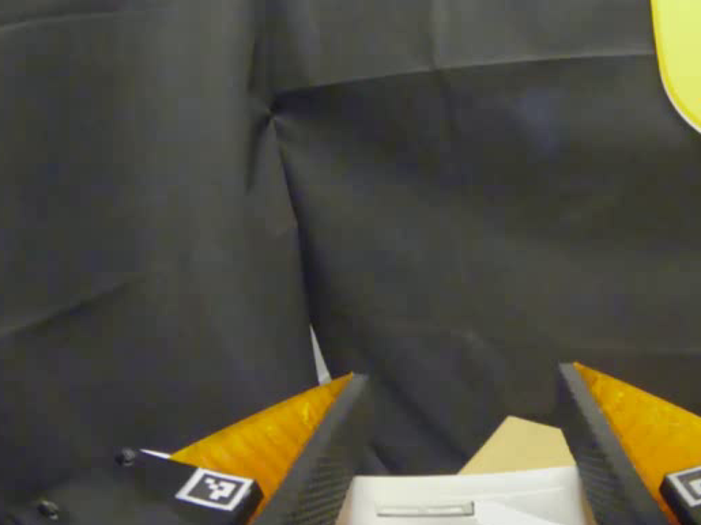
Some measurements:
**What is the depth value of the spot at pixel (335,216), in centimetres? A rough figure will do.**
64

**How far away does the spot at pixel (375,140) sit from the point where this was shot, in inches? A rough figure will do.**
22

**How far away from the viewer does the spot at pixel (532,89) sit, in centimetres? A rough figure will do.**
40

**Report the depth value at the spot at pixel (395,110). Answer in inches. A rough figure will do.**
20

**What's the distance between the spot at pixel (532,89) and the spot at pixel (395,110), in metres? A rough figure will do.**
0.18

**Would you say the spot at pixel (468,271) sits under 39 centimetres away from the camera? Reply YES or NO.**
NO

